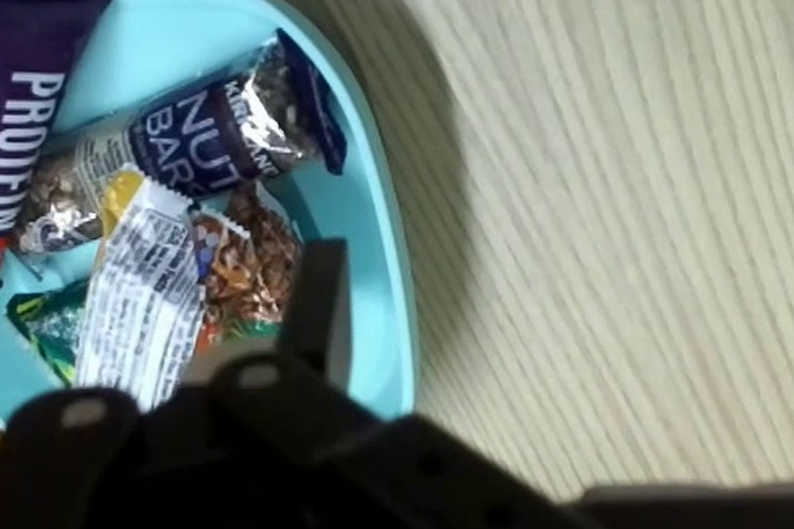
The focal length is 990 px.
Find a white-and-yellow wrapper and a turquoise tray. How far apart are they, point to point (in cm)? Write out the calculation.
White-and-yellow wrapper: at (150, 307), depth ≈ 28.2 cm
Turquoise tray: at (372, 225), depth ≈ 30.4 cm
Gap across the image ≈ 6.6 cm
Depth gap = 30.4 - 28.2 = 2.2 cm
Total distance = √(gap across the image² + depth gap²) = √(6.6² + 2.2²) = 7.0 cm
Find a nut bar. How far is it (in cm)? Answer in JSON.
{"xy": [194, 140], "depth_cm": 29.1}
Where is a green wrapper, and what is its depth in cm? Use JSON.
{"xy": [48, 329], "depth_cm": 35.6}
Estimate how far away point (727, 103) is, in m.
0.259
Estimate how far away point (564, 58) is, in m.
0.270
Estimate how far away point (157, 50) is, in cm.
30.7
